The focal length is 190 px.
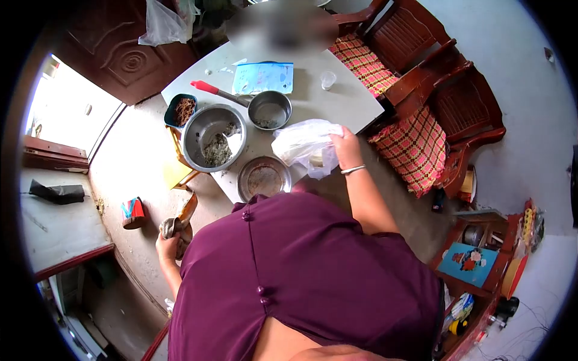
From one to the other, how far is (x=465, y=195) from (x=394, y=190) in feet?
2.91

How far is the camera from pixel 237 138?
62.2 cm

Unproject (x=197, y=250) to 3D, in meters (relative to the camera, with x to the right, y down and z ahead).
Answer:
(-0.157, 0.094, 0.230)

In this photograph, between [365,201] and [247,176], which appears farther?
[247,176]

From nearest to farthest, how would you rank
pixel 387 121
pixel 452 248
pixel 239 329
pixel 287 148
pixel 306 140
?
pixel 239 329, pixel 306 140, pixel 287 148, pixel 387 121, pixel 452 248

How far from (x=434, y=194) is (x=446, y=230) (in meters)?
0.49

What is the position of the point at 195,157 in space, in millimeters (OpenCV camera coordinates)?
(-429, -116, 640)

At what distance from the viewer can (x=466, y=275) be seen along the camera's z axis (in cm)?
99.6

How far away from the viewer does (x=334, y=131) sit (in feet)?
1.41

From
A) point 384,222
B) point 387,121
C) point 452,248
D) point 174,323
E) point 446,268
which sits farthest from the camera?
point 452,248

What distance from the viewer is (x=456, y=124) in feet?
3.67

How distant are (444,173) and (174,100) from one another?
1.73 metres

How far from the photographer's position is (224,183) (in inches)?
26.63

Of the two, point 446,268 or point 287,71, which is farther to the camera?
point 446,268

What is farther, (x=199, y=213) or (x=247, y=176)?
(x=199, y=213)

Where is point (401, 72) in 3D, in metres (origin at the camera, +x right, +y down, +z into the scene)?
(0.860, -1.007, 1.239)

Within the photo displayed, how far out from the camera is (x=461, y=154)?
1.07 m

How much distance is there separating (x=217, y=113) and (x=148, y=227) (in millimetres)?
1215

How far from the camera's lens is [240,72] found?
655 mm

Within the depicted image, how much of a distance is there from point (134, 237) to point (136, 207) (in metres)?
0.39

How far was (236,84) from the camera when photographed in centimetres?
65.9

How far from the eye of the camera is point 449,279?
3.870 ft

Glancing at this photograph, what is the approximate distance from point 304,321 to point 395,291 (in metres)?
0.10
